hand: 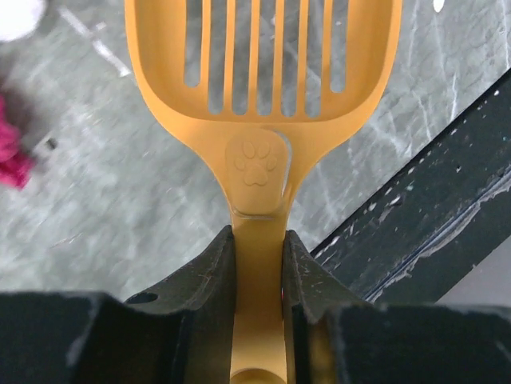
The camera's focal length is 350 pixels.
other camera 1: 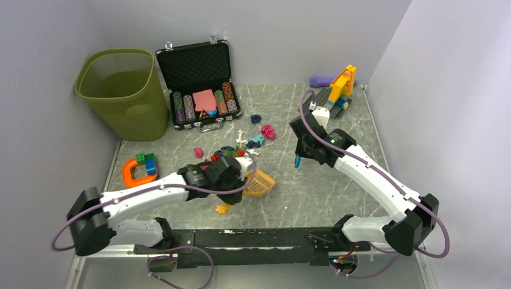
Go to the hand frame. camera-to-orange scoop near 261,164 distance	113mm
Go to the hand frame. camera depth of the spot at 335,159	235mm
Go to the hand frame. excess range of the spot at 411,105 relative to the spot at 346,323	199mm
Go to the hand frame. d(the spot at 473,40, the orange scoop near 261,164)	206mm
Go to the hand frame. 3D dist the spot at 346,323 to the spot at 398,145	231mm
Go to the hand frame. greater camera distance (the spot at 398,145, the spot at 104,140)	the spot at 398,145
